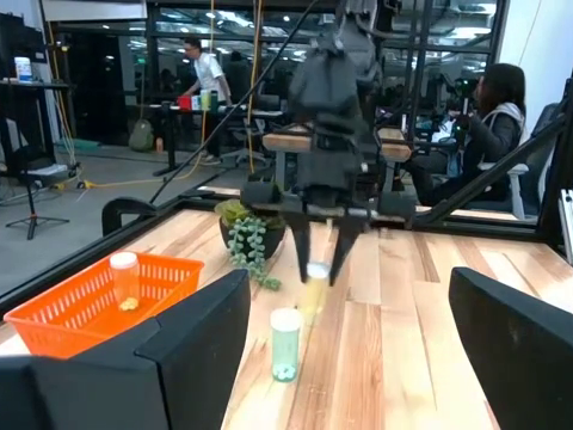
Q: After exchanging the two side halves of this picture, would the left half contain the part of the orange basket at 73,317?
A: no
Q: In the camera's image, would moving the white cap at 285,317 straight to the left head it toward the pale pill bottle at 123,260?
A: yes
